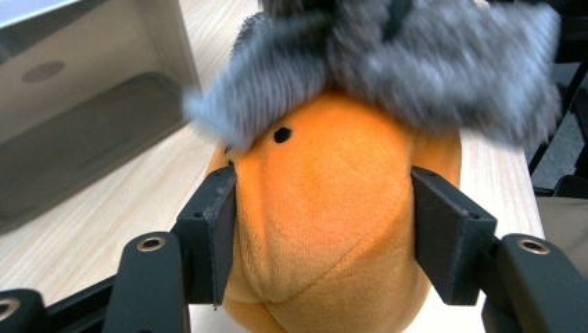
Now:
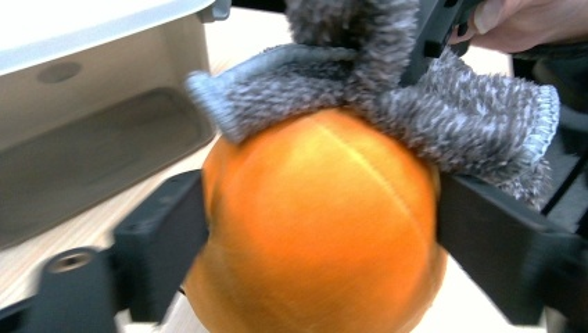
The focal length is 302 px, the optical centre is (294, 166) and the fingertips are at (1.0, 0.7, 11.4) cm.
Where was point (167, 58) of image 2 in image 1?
[149, 45]
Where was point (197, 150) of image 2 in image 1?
[186, 124]
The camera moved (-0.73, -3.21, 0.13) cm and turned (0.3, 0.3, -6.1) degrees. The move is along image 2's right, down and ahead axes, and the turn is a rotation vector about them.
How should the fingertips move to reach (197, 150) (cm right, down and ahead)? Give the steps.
Match in image 1: (186, 124)
Lens distortion: small
With the camera's turn undone = (186, 124) rotated by (-0.3, -0.3, 6.1) degrees = (189, 114)
Shift in y = 114 − 150 = -36 px
Pixels from centre = 114 − 166 = -52 px
Depth = (focal length × move down − pixels from centre × move ahead) ÷ shift = (302 × (-3.21) − (-52) × 0.13) ÷ (-36) = (-969.42 − (-6.76)) ÷ (-36) = -962.66 ÷ (-36) = 26.7 cm
Right of the camera = (x − centre x) × depth ÷ focal length = (197 − 294) × 26.7 ÷ 302 = -8.6 cm
Down from the camera = (y − centre y) × depth ÷ focal length = (150 − 166) × 26.7 ÷ 302 = -1.4 cm
Offset = (right, down, depth) − fingertips = (-8.6, -1.4, 26.7) − (1.0, 0.7, 11.4) = (-9.6, -2.1, 15.3) cm
Between the fingers? no
